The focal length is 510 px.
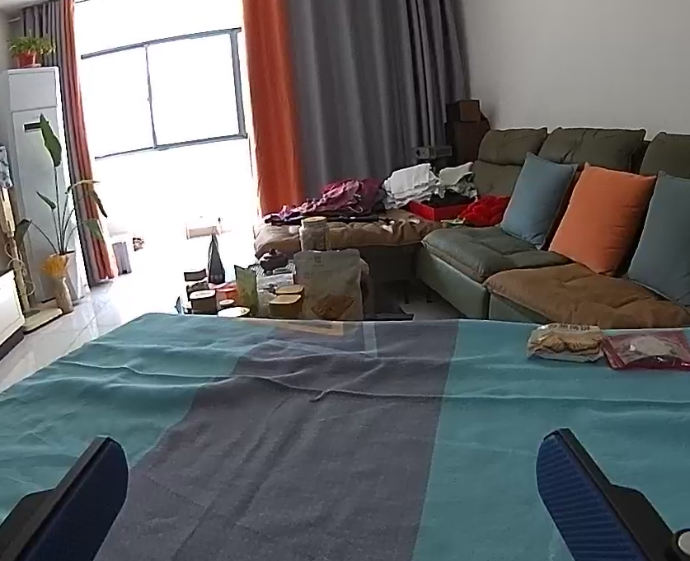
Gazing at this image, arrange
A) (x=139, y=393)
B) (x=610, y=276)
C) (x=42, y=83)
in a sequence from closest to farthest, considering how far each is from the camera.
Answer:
1. (x=139, y=393)
2. (x=610, y=276)
3. (x=42, y=83)

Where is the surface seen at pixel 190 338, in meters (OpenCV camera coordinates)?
(-0.138, 0.052, 0.438)

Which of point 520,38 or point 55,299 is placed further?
point 55,299

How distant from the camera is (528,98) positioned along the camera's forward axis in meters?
2.660

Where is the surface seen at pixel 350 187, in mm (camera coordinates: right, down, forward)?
(33, -521, 2820)

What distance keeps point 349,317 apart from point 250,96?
263.5 centimetres

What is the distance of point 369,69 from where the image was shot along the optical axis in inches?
133.41

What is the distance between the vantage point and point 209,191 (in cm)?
392.1

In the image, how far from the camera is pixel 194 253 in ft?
13.290

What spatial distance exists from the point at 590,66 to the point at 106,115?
340.6cm

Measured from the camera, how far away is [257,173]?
349.4 centimetres

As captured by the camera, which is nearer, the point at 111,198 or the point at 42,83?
the point at 42,83

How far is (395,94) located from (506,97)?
2.831 ft

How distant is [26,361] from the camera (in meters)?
2.175

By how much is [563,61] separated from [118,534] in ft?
8.801

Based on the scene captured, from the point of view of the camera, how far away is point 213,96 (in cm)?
362.4

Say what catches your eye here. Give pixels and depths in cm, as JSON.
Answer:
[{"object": "pale biscuit packet", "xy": [565, 341], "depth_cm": 35.0}, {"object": "flat red wrapper", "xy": [654, 350], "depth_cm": 32.9}]

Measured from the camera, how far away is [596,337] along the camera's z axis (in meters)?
0.349
